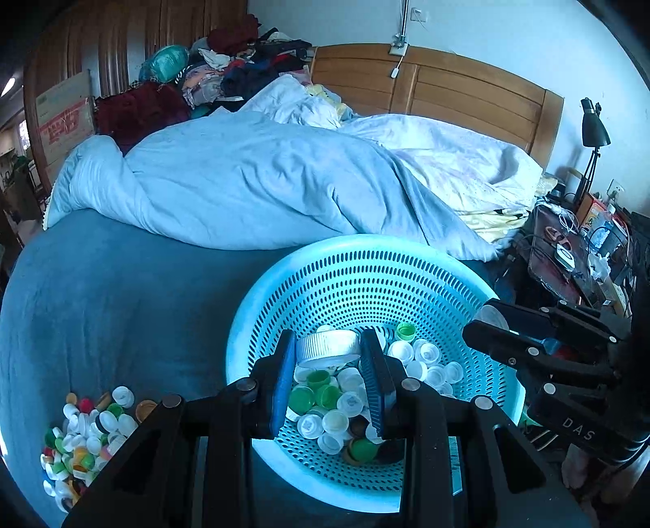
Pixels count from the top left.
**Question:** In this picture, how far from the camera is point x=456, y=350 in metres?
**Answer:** Maybe 0.334 m.

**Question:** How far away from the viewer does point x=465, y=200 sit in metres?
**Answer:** About 0.518 m.

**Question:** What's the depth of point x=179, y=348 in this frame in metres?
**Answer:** I'd estimate 0.336 m.

